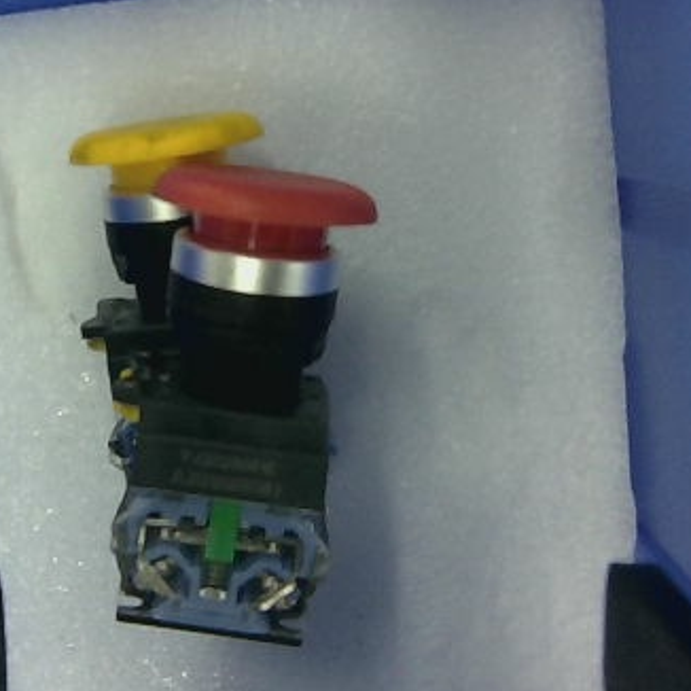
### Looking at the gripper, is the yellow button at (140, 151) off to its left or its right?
left

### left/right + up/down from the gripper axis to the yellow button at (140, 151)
left by 2.7 cm; up by 7.1 cm

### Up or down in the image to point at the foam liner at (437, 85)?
up

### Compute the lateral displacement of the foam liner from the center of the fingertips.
right by 3.4 cm

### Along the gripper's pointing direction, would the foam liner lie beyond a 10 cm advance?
no

